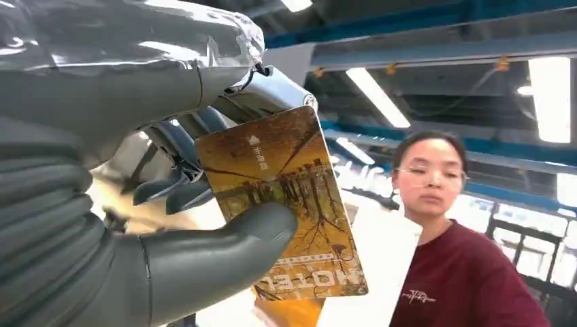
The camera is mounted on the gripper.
Say the depth of the surface at (295, 52). Answer in millimeters.
581 millimeters

